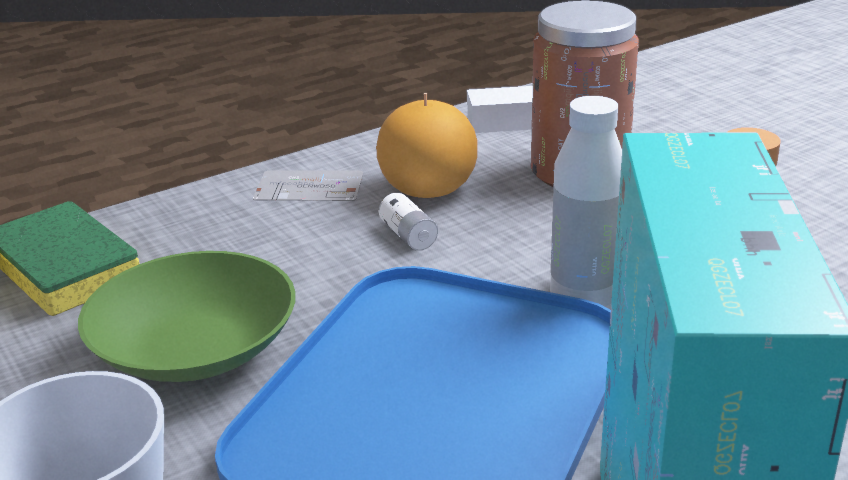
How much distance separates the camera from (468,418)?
0.61 meters

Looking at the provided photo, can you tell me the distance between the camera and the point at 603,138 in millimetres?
658

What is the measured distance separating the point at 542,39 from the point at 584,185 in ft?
0.65

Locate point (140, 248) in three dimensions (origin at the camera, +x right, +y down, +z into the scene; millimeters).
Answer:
(-217, 6, 800)

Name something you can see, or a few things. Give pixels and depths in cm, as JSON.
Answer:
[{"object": "battery", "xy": [408, 221], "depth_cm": 77.6}, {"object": "bottle", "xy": [586, 202], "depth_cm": 67.0}]

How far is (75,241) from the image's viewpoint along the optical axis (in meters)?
0.76

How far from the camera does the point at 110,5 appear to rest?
3.92 m

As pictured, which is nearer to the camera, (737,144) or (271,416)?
(737,144)

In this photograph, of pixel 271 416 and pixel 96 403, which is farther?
pixel 271 416

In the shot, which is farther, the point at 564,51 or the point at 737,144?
the point at 564,51

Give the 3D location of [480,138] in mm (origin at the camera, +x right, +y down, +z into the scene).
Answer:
(52, -93, 956)

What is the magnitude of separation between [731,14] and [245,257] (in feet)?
11.18

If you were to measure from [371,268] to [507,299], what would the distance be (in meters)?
0.11

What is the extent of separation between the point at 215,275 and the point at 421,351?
0.16 meters

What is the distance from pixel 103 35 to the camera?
3.79 metres

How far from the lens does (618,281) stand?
49.1 cm

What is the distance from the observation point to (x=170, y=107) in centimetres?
318.4

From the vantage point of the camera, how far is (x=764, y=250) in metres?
0.38
